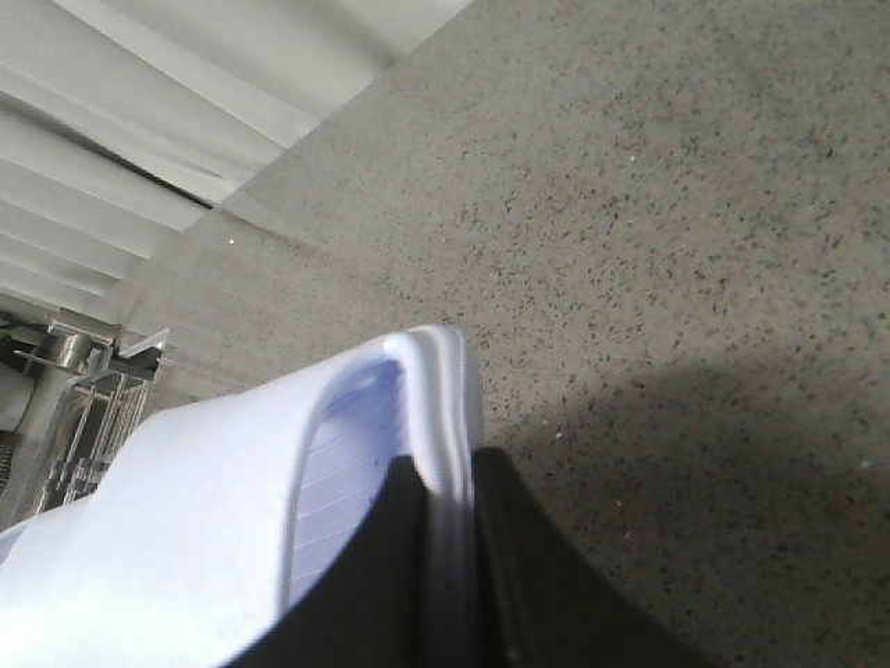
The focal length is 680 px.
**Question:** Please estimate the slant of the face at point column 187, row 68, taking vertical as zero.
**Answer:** 3°

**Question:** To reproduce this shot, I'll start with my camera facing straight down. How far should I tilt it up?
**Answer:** 56°

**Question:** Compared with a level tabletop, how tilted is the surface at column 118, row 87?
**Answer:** 89°

